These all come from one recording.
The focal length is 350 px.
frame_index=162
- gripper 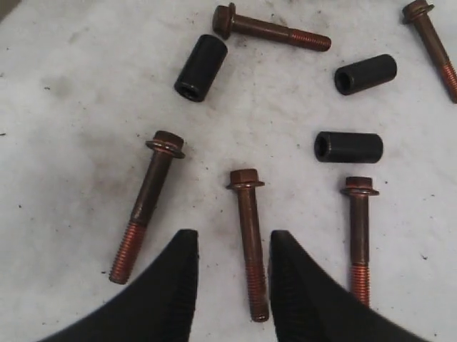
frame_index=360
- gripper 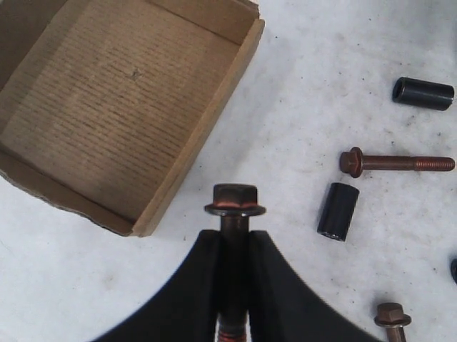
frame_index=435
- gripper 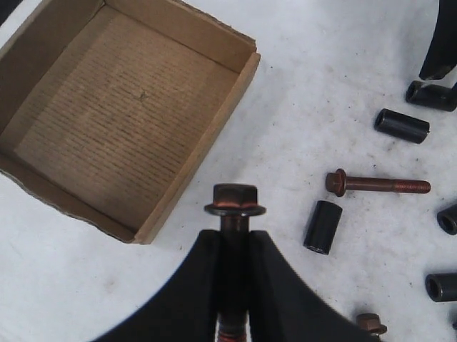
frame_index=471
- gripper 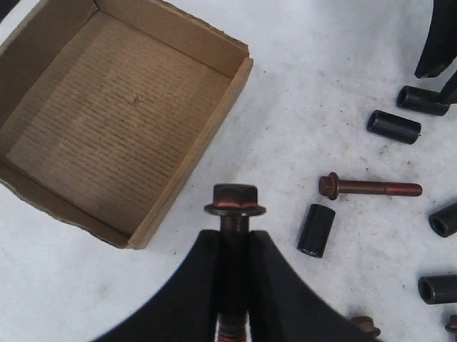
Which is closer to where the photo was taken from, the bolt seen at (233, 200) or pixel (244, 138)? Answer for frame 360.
the bolt seen at (233, 200)

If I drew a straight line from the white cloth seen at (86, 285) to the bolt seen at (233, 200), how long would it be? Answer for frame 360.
around 158 millimetres

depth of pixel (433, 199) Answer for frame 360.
around 233 millimetres

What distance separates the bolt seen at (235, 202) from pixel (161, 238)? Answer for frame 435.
around 153 millimetres

